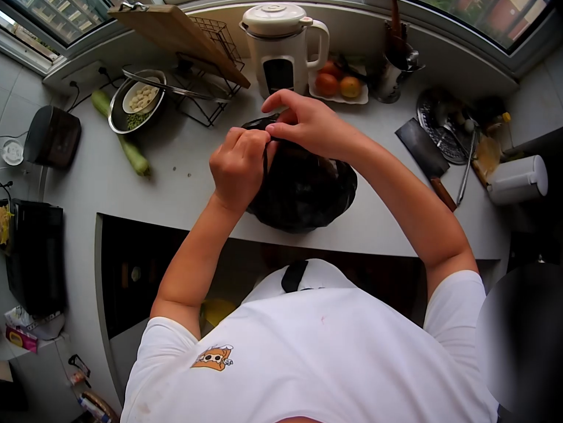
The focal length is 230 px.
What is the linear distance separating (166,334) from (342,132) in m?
0.343

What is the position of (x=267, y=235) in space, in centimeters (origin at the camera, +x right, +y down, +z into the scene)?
(-3.6, 5.9, 56.4)

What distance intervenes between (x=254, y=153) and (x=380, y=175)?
6.02 inches

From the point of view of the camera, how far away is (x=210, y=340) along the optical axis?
0.259 metres

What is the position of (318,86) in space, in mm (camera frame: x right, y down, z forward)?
(109, -354, 566)

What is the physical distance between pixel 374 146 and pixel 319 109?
0.078 meters

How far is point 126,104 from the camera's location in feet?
1.956

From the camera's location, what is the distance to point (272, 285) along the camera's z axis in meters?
0.413

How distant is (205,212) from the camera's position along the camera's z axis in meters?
0.332

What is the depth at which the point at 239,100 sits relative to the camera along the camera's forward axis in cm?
62.1

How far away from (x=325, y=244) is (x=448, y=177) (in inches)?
18.04

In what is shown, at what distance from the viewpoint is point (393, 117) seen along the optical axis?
592 mm

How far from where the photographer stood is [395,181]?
0.801 feet

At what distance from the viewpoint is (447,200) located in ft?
1.786

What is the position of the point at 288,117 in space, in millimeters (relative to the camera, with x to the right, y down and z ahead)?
(11, -131, 297)

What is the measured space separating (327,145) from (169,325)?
31.7cm

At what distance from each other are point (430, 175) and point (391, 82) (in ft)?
0.969

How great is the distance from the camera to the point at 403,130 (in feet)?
1.918
